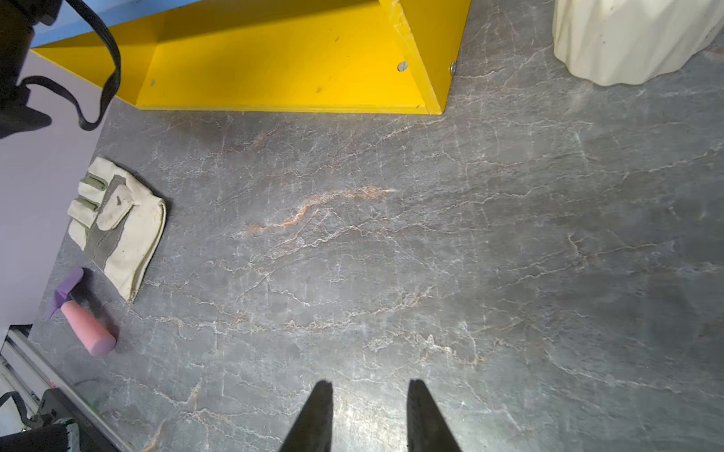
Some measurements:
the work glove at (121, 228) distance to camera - 0.42 m
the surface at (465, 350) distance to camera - 0.20 m
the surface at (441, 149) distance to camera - 0.24 m
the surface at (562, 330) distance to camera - 0.18 m
